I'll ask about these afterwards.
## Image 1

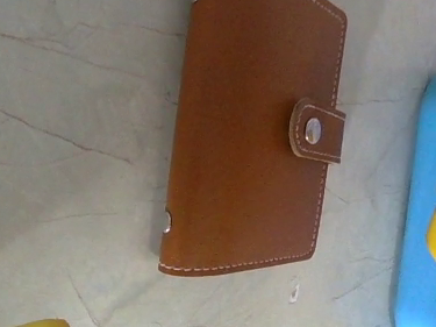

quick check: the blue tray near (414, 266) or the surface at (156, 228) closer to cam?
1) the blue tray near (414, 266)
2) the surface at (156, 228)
2
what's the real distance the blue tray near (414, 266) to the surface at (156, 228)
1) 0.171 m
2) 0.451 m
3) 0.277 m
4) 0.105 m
1
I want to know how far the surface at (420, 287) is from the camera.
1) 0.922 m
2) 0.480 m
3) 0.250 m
3
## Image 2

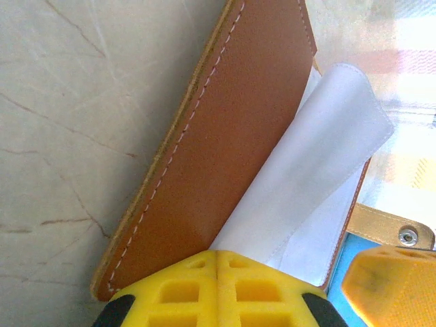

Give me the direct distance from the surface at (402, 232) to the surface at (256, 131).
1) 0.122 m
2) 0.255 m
1
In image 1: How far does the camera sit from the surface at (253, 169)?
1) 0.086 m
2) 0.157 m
2
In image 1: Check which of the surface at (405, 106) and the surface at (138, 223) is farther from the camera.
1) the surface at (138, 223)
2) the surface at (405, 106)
2
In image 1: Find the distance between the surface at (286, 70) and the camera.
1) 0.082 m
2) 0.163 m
2
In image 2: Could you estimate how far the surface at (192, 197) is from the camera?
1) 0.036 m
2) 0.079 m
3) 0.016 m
2
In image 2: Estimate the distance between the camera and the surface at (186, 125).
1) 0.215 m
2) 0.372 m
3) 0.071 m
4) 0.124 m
3
